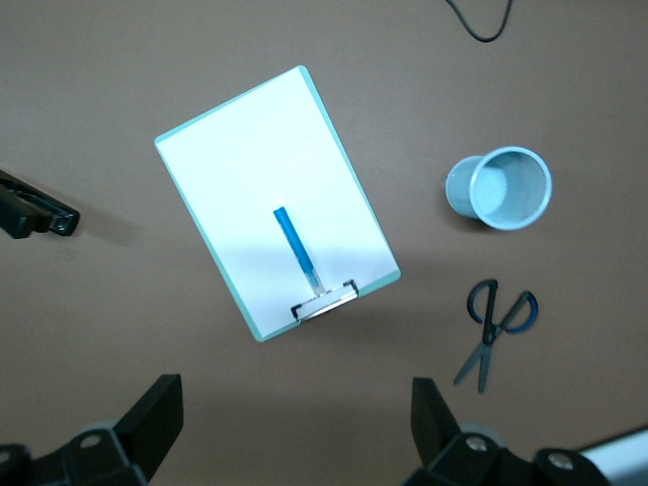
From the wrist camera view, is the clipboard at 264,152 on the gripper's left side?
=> Yes
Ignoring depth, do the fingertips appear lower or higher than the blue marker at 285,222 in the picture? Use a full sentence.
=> In the picture, the fingertips appear lower than the blue marker at 285,222.
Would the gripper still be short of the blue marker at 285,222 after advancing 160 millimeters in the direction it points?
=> Yes
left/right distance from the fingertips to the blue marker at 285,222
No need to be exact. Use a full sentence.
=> Laterally, the blue marker at 285,222 lies away from the gripper tips by 4 centimeters left.
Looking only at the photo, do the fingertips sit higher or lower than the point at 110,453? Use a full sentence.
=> The fingertips are higher in the photo.
